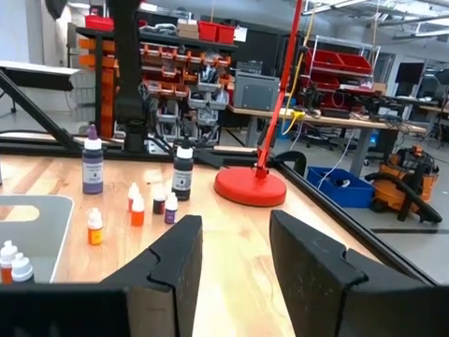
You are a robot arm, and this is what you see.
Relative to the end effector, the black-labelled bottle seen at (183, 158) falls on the left.
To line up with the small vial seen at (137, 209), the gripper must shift left.
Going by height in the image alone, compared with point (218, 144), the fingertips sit lower.
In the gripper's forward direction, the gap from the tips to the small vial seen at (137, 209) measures 29.9 centimeters.
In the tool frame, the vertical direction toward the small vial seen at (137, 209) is down.
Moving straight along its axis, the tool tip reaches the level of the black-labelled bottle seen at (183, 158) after 40.1 centimeters.
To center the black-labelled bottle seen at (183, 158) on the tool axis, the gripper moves 5.2 centimeters to the left and 10.7 centimeters down.
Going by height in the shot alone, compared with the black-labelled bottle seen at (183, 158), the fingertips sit lower.
